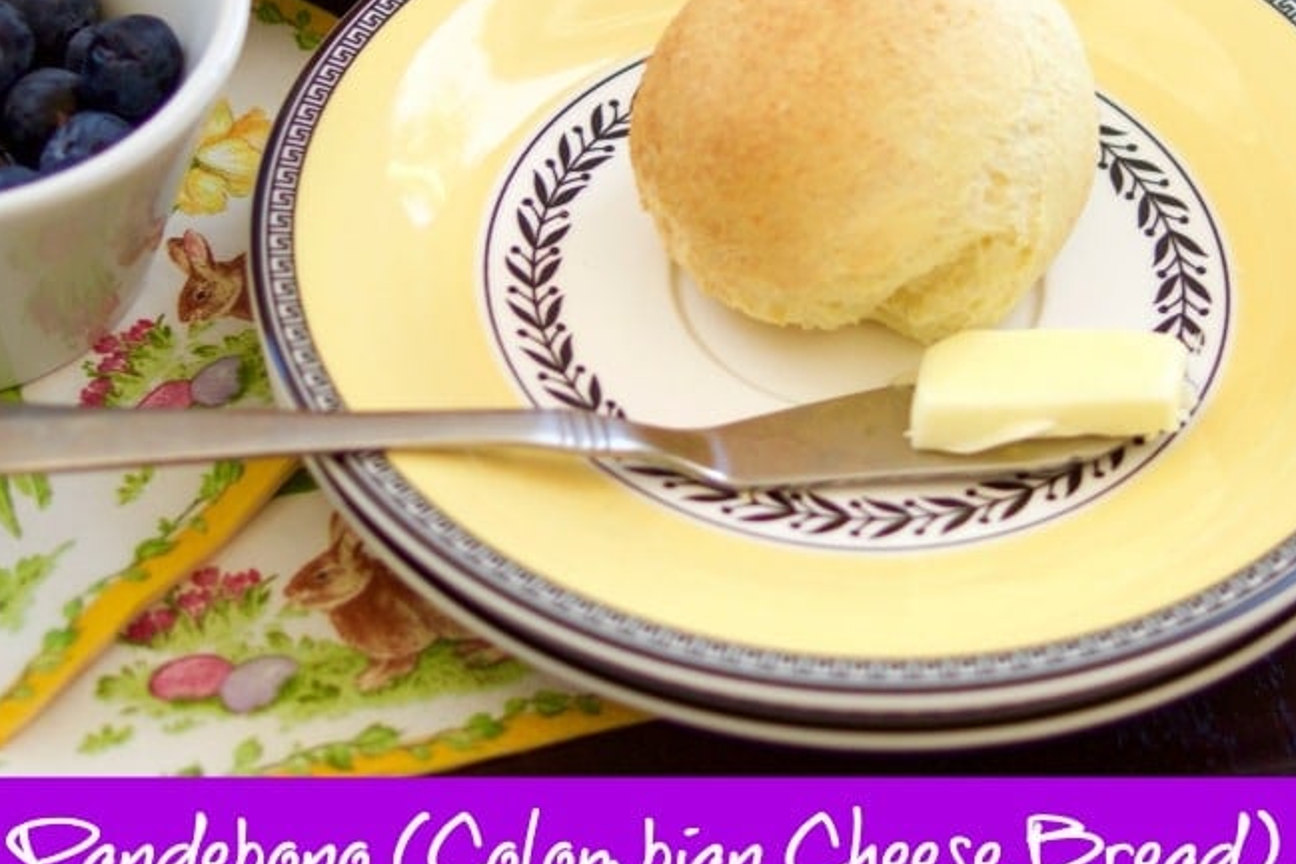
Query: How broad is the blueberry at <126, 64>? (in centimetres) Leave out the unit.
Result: 1.6
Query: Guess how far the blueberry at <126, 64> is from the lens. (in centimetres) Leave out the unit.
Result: 42.5
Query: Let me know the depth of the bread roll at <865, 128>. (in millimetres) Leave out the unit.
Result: 420
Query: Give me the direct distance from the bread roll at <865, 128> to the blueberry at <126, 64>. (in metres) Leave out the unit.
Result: 0.099
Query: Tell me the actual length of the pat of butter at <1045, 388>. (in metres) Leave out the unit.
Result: 0.035
